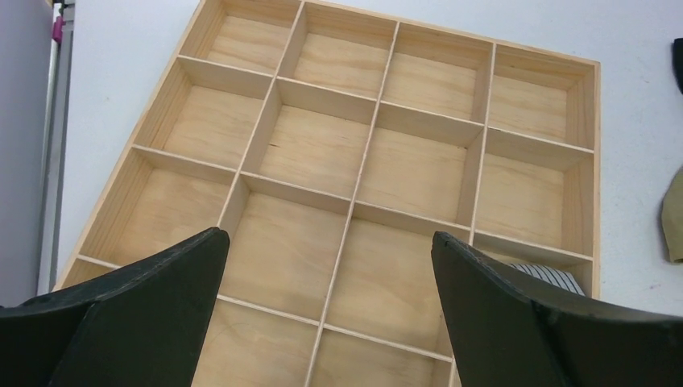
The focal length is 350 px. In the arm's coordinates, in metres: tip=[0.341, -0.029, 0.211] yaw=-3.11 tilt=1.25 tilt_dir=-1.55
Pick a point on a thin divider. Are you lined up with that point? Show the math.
Thin divider: pixel (314, 358)
Spot straight below the gripper: (329, 283)
Gap right in the image ≈ -0.011 m
Gap up in the image ≈ -0.058 m
Image right, in the arm's axes = (cos(yaw), sin(yaw)) = (cos(-3.11), sin(-3.11)) = (-1.000, -0.032)
Image up, in the arm's axes = (-sin(yaw), cos(yaw)) = (0.032, -1.000)
Move = gap right × image right + gap up × image up = -0.011 × (-1.000, -0.032) + (-0.058) × (0.032, -1.000) = (0.009, 0.058) m
Goal = tip + move = (0.341, -0.029) + (0.009, 0.058) = (0.350, 0.029) m
Length of the move = √(0.009² + 0.058²) = 0.059 m
Lined up (within 0.02 m)? 0.059 ≥ 0.02, so no
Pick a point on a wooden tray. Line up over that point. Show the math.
Wooden tray: pixel (349, 129)
Spot straight below the gripper: (329, 283)
Gap right in the image ≈ 0.020 m
Gap up in the image ≈ 0.174 m
Image right, in the arm's axes = (cos(yaw), sin(yaw)) = (cos(-3.11), sin(-3.11)) = (-1.000, -0.032)
Image up, in the arm's axes = (-sin(yaw), cos(yaw)) = (0.032, -1.000)
Move = gap right × image right + gap up × image up = 0.020 × (-1.000, -0.032) + 0.174 × (0.032, -1.000) = (-0.014, -0.175) m
Goal = tip + move = (0.341, -0.029) + (-0.014, -0.175) = (0.327, -0.204) m
Length of the move = √((-0.014)² + (-0.175)²) = 0.176 m
Lined up before the move (within 0.02 m)? 0.176 ≥ 0.02, so no
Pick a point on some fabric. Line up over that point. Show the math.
Fabric: pixel (672, 205)
Spot straight below the gripper: (329, 283)
Gap right in the image ≈ 0.355 m
Gap up in the image ≈ 0.087 m
Image right, in the arm's axes = (cos(yaw), sin(yaw)) = (cos(-3.11), sin(-3.11)) = (-1.000, -0.032)
Image up, in the arm's axes = (-sin(yaw), cos(yaw)) = (0.032, -1.000)
Move = gap right × image right + gap up × image up = 0.355 × (-1.000, -0.032) + 0.087 × (0.032, -1.000) = (-0.352, -0.098) m
Goal = tip + move = (0.341, -0.029) + (-0.352, -0.098) = (-0.011, -0.127) m
Length of the move = √((-0.352)² + (-0.098)²) = 0.365 m
Lined up before the move (within 0.02 m)? 0.365 ≥ 0.02, so no
